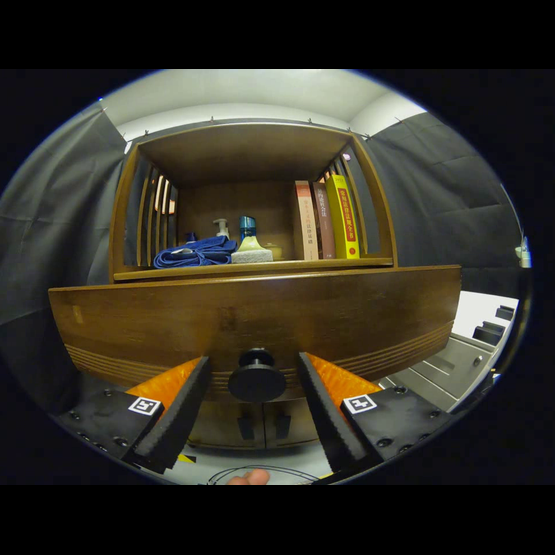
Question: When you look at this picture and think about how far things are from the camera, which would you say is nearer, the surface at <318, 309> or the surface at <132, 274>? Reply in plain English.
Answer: Comparing the surface at <318, 309> and the surface at <132, 274>, the smaller distance from the camera belongs to the surface at <318, 309>.

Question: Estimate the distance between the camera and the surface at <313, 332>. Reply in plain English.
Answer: From the look of it, the surface at <313, 332> is 5.9 inches from the camera.

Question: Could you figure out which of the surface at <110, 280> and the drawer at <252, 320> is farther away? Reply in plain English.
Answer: In this photo, of the surface at <110, 280> and the drawer at <252, 320>, the more distant one is the surface at <110, 280>.

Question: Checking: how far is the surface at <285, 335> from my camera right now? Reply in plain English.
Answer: The surface at <285, 335> lies at roughly 5.8 inches from the camera.

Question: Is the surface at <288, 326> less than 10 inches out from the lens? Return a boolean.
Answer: True

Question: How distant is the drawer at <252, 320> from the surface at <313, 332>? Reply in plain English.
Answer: The distance of the surface at <313, 332> from the drawer at <252, 320> is about 2.1 inches.

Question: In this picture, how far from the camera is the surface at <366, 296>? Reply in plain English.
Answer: The range from the camera to the surface at <366, 296> is 6.1 inches.

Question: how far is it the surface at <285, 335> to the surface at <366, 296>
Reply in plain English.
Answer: distance from the surface at <285, 335> to the surface at <366, 296> is roughly 3.2 inches

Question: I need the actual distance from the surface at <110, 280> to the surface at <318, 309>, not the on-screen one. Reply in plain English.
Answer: The estimated distance from the surface at <318, 309> to the surface at <110, 280> is 15.1 inches.

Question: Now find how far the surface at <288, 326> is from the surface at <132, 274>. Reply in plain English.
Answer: A straight line from the surface at <132, 274> to the surface at <288, 326> would be 12.6 inches long.

